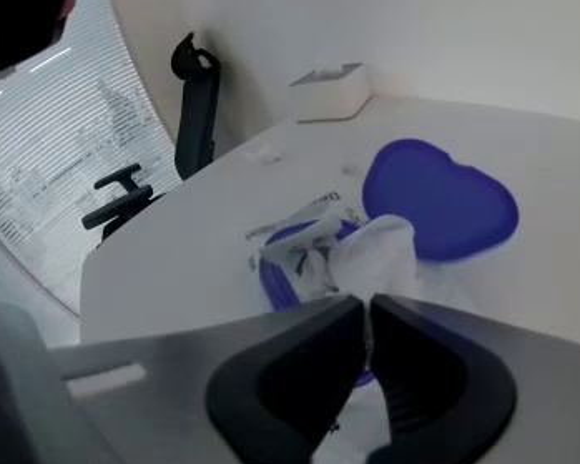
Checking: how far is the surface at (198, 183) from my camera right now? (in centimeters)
I'd say 37.8 centimeters.
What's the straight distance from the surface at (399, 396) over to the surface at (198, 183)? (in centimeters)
Approximately 36.4 centimeters.
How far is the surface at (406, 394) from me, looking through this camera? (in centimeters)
Around 8.6 centimeters.
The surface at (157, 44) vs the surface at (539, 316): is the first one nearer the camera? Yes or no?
No
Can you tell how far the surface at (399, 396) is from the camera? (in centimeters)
About 9.0 centimeters from the camera.
